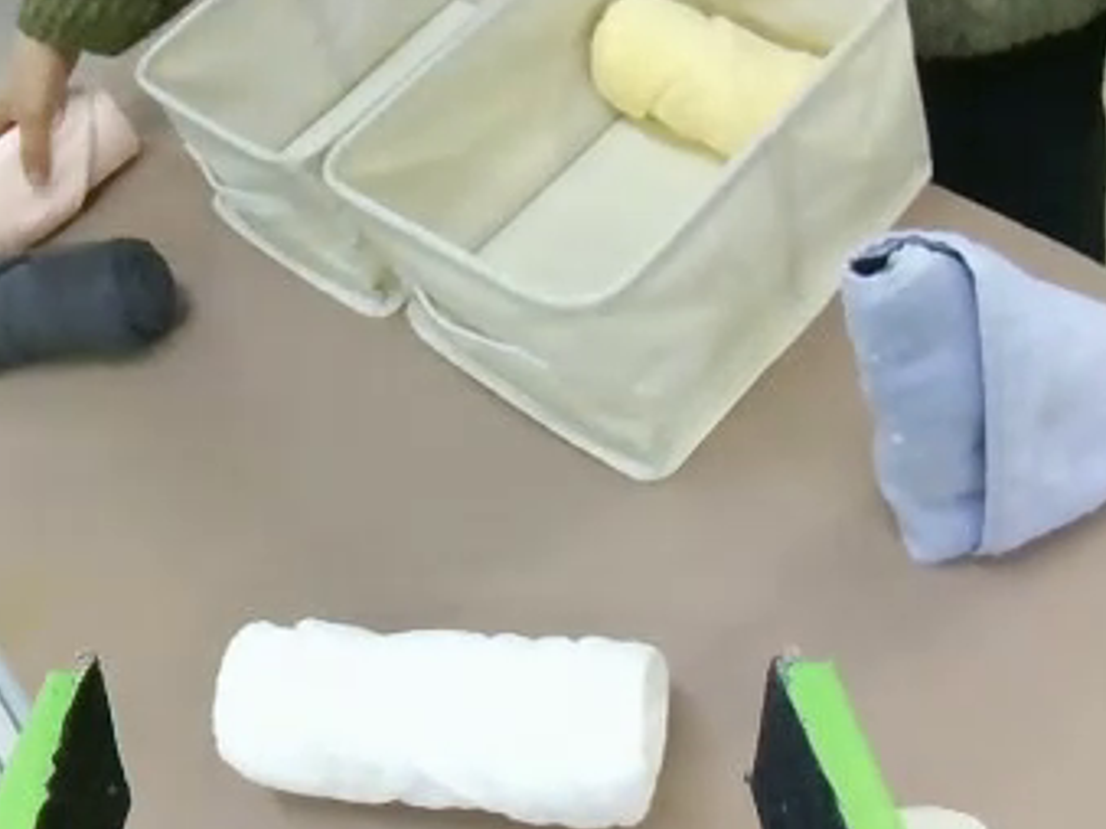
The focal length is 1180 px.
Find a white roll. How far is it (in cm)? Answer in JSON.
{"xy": [536, 732], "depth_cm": 47.4}
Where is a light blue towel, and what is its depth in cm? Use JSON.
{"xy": [1032, 399], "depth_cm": 44.7}
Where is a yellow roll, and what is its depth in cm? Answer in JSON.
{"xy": [683, 66], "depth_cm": 68.2}
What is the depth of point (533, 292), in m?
0.53
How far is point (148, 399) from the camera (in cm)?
79.5
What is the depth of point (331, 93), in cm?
90.2
